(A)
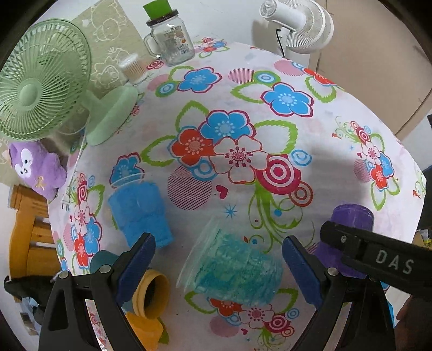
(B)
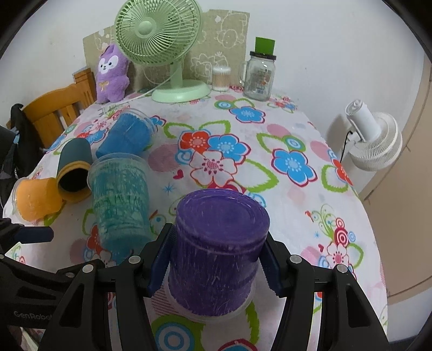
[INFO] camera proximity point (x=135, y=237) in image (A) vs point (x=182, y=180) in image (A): point (x=135, y=237) in image (A)
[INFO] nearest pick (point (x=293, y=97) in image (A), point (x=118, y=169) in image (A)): point (x=293, y=97) in image (A)
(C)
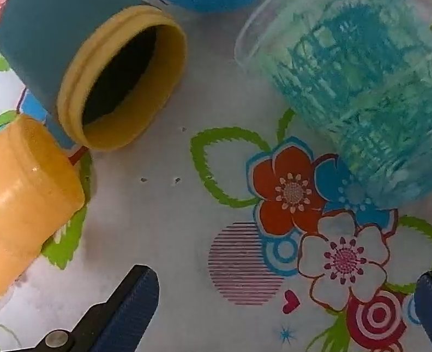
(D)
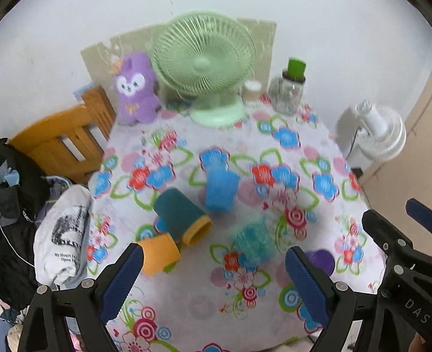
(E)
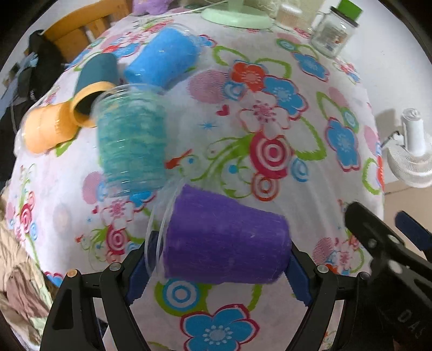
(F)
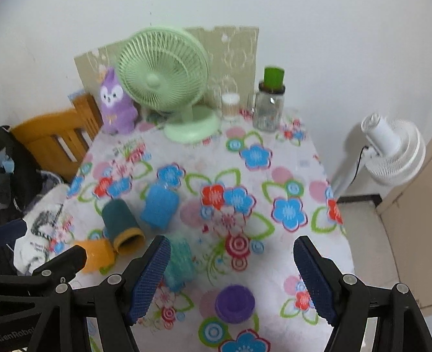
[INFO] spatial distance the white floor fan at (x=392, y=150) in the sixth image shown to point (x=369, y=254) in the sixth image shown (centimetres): 84
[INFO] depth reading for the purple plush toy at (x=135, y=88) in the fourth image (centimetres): 45
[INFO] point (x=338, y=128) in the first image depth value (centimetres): 19
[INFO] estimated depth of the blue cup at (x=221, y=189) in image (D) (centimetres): 34
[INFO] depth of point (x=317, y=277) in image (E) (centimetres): 6
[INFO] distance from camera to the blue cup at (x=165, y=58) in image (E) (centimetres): 13
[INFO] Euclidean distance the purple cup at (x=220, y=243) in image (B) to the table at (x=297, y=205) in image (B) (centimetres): 16
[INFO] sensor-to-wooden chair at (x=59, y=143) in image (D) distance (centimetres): 57
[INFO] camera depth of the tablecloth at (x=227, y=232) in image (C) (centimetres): 15
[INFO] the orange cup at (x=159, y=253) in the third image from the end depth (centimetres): 28
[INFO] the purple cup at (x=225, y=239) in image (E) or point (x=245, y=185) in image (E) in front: purple cup at (x=225, y=239) in image (E)
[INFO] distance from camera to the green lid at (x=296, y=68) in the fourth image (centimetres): 42
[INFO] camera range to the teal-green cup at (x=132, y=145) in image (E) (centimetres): 10
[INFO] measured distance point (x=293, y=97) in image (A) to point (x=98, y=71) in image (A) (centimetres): 46
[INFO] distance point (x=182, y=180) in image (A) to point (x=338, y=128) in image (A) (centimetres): 24
